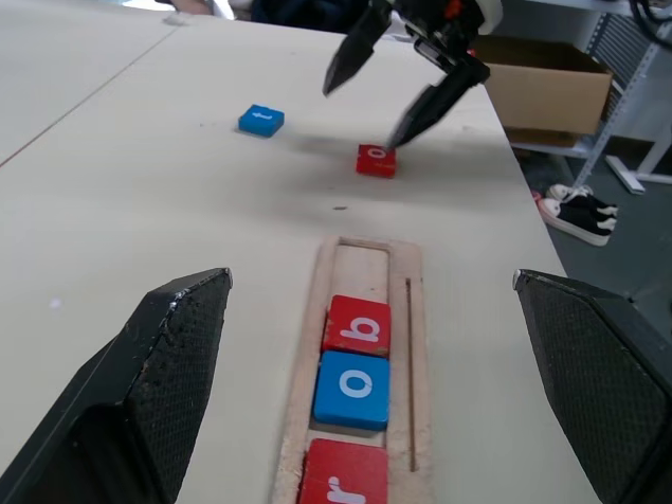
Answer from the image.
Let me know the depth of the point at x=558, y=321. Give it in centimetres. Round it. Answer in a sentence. The camera is separated from the point at x=558, y=321 by 8 centimetres.
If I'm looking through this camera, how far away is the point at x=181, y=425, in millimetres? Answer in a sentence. In camera coordinates, the point at x=181, y=425 has a depth of 72 millimetres.
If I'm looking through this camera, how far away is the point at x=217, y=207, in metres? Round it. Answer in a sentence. The distance from the camera to the point at x=217, y=207 is 0.26 metres.
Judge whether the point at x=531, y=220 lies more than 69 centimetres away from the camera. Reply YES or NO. NO
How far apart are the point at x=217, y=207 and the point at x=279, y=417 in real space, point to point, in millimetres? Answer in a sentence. distance from the point at x=217, y=207 to the point at x=279, y=417 is roughly 145 millimetres
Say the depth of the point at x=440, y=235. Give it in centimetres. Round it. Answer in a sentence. From where the picture was taken, the point at x=440, y=235 is about 27 centimetres away.
